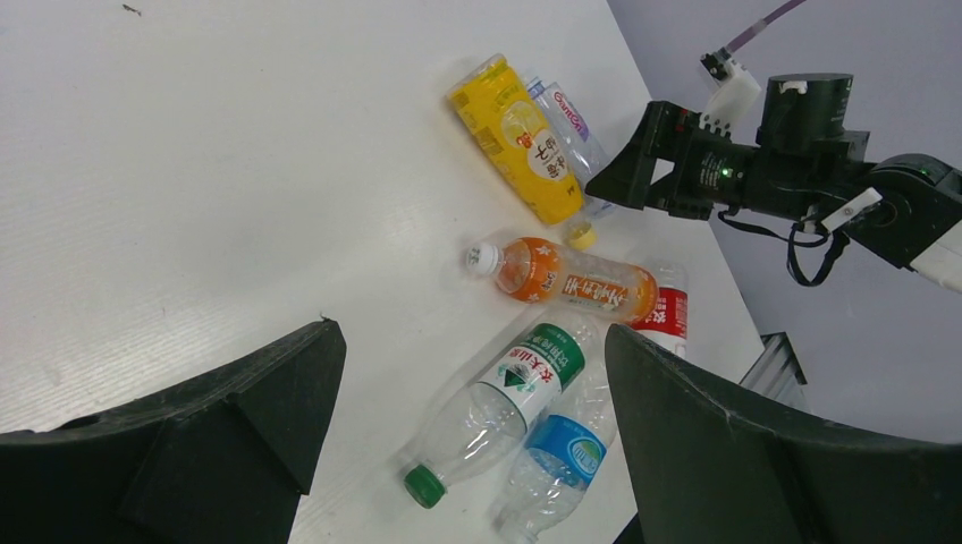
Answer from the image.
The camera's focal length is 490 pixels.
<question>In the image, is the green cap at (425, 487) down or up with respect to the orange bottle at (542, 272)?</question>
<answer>Down</answer>
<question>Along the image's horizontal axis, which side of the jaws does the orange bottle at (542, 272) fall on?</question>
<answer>Right</answer>
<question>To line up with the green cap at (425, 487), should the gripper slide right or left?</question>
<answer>Left</answer>
